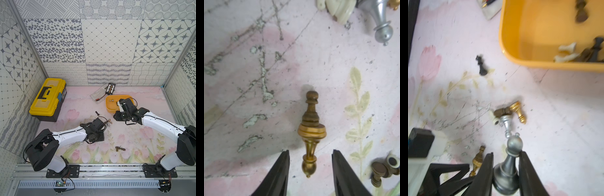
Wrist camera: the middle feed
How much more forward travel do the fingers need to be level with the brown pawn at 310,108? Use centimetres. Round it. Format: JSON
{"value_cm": 2}
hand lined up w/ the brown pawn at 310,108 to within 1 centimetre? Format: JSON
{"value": false}
